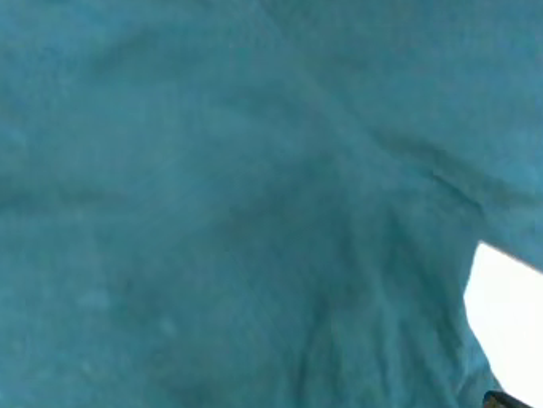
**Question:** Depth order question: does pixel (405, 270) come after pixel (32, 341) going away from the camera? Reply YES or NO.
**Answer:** YES

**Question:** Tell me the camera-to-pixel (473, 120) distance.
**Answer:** 332 mm

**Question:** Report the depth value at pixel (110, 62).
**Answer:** 241 mm

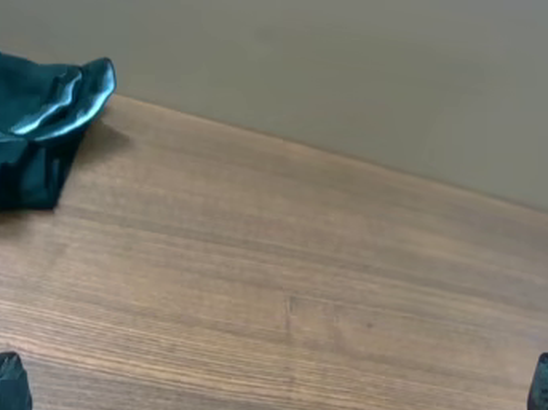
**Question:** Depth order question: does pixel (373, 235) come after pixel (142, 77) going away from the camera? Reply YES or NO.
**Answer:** NO

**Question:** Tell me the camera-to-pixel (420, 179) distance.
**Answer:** 652 mm

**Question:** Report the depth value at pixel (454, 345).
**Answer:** 397 mm

